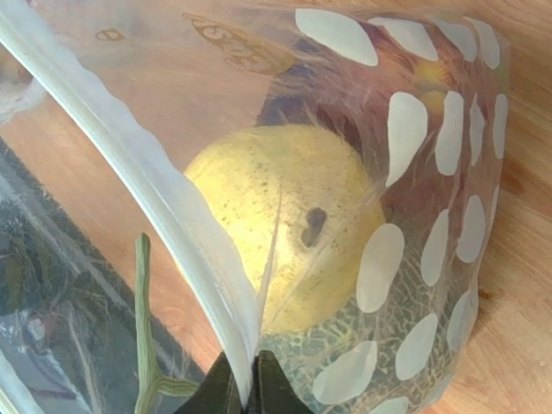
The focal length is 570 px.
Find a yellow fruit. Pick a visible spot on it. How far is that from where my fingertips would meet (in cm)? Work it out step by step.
Where the fingertips would meet: pixel (243, 358), depth: about 14.9 cm
Yellow fruit: pixel (277, 174), depth: about 17.6 cm
Ahead = object depth - fingertip depth = 17.6 - 14.9 = 2.7 cm
Right of the fingertips: about 1.1 cm
Down from the fingertips: about -5.4 cm
Total distance = sqrt(ahead^2 + right^2 + down^2) = sqrt(2.7^2 + 1.1^2 + (-5.4)^2) = 6.1 cm
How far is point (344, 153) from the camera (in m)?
0.181
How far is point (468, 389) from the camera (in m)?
0.333
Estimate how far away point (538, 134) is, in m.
0.283
